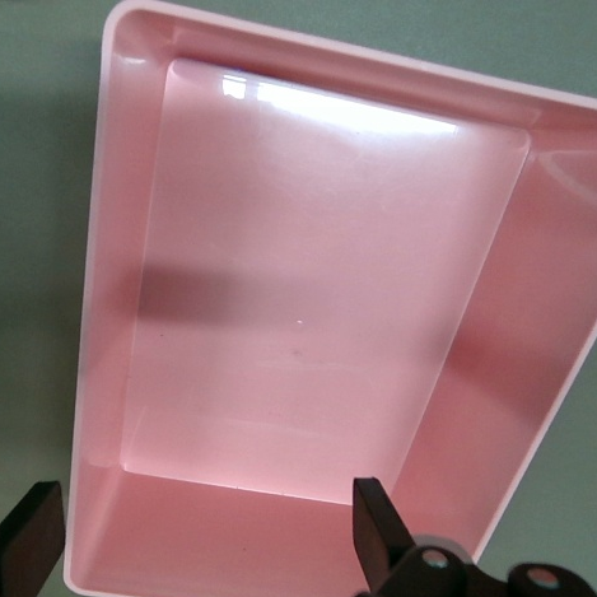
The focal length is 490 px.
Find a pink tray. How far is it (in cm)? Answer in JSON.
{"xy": [363, 255], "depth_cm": 31.9}
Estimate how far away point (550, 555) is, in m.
0.426
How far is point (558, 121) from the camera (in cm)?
23.5
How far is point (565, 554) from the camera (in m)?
0.425
